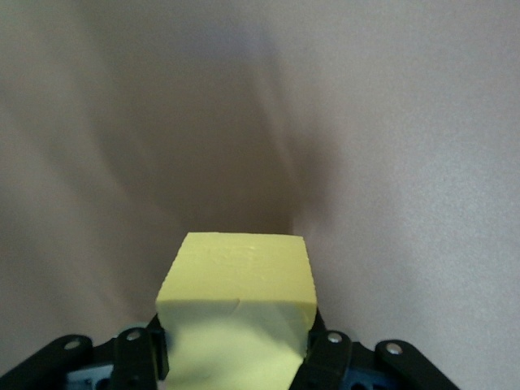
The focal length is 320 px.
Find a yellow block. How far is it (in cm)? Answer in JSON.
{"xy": [237, 296], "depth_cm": 11.7}
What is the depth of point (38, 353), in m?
0.10
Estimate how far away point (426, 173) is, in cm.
16.3
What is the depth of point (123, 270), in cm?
23.8
